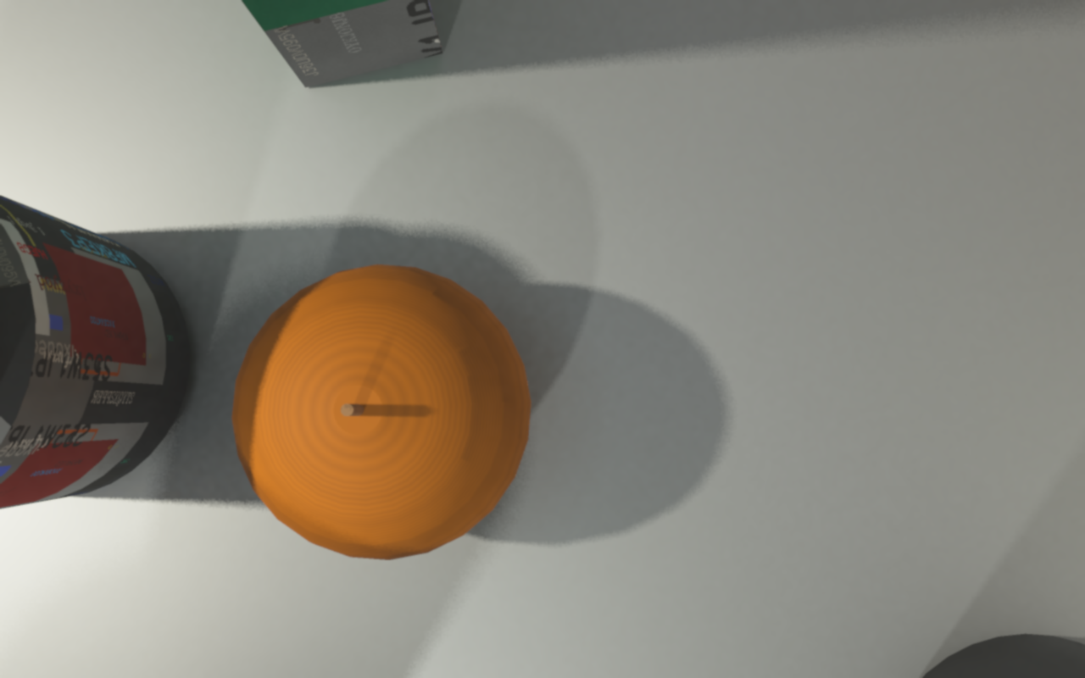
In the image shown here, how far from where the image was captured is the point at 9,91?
0.255m

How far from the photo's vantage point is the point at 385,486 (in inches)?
7.19

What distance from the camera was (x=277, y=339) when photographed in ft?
0.625

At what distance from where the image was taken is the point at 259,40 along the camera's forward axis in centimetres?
25.6

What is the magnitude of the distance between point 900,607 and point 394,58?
8.36 inches

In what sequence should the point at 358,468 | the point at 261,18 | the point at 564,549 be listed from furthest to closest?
the point at 564,549 > the point at 261,18 > the point at 358,468

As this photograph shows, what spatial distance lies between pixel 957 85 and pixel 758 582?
0.514 feet

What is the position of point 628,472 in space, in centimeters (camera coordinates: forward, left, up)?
(24.5, -2.4, -3.8)

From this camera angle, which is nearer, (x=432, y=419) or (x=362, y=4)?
(x=432, y=419)

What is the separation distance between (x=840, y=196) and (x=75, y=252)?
0.663 ft

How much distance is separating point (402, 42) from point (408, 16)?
0.015 metres

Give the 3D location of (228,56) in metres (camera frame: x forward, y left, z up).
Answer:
(0.255, 0.093, 0.084)

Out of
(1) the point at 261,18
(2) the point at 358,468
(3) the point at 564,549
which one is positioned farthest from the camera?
(3) the point at 564,549

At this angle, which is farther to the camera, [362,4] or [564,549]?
[564,549]

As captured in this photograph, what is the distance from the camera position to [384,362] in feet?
0.600

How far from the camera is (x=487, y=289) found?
25.0 cm

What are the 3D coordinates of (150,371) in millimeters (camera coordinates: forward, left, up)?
(218, 99, -8)

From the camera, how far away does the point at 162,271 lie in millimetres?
250

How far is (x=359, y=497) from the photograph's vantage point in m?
0.183

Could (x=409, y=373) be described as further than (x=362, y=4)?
No

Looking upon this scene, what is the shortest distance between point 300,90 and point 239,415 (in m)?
0.110

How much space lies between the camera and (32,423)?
0.569 feet

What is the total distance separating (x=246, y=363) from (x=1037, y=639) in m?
0.220
